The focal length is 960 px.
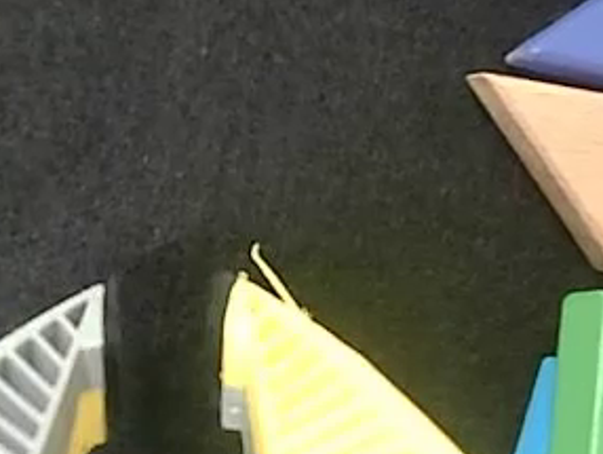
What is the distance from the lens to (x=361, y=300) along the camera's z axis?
0.14 metres

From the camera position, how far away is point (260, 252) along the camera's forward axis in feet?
0.45

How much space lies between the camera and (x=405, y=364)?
0.14 m

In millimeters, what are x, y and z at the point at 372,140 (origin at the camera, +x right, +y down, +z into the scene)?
(10, -13, 141)

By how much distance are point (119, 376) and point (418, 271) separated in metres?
0.05

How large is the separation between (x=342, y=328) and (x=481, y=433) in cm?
2.5

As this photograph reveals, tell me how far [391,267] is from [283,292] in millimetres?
16

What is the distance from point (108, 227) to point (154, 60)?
0.97 inches

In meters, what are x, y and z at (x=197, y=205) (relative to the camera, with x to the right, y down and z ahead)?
(-0.015, -0.003, 0.136)

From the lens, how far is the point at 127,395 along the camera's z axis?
135mm

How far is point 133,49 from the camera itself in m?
0.13

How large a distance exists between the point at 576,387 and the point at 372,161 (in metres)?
0.04

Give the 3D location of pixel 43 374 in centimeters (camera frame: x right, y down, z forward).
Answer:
(-3.0, 1.7, 11.0)

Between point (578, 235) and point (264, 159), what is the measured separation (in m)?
0.05

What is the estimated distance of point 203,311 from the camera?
0.450ft

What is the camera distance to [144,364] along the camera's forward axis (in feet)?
0.45

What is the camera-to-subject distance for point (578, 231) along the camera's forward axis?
0.471 feet

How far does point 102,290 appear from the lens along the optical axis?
13.2cm
